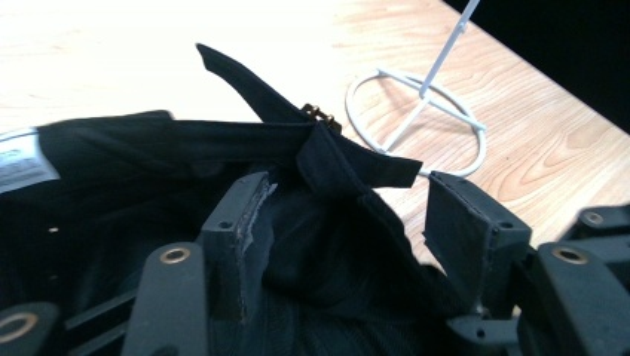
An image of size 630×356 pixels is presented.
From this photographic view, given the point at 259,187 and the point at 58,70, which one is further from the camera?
the point at 58,70

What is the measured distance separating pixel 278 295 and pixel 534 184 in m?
0.25

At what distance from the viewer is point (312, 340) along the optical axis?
0.14 meters

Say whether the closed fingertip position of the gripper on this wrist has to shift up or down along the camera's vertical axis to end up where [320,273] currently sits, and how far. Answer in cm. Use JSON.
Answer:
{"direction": "down", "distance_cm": 3.6}

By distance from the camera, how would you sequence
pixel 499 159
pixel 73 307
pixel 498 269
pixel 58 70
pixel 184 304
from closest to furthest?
pixel 184 304 < pixel 498 269 < pixel 73 307 < pixel 58 70 < pixel 499 159

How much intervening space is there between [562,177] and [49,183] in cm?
37.5

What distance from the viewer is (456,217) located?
0.09 meters

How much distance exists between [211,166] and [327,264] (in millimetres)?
68

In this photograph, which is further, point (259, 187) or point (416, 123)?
point (416, 123)

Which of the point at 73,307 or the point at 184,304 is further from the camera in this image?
the point at 73,307

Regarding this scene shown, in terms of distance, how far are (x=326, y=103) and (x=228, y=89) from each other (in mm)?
83

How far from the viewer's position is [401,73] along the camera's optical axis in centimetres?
33.6

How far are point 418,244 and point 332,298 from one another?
91 millimetres

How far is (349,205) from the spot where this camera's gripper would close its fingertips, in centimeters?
2.1

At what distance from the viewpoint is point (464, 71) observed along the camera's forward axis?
1.243 feet

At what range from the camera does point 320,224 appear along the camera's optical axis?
0.494 ft

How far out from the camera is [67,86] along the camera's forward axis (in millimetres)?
223

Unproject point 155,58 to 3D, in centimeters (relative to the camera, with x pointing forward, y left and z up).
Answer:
(26.3, 13.1, 9.8)

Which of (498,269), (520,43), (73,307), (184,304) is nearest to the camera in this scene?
(184,304)

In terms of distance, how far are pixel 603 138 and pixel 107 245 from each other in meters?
0.49

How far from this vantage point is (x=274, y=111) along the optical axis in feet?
0.46

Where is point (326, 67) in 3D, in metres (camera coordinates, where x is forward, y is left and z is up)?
(0.315, -0.011, 0.108)

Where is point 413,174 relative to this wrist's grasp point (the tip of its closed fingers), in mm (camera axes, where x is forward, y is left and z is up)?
(64, -45, 10)

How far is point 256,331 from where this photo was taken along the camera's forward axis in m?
0.14

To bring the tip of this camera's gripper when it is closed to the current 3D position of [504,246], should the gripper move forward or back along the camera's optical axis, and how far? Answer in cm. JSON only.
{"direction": "back", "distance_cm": 4.0}

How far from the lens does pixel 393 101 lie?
0.31 m

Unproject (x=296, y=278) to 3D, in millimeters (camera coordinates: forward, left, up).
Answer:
(148, 9, -46)
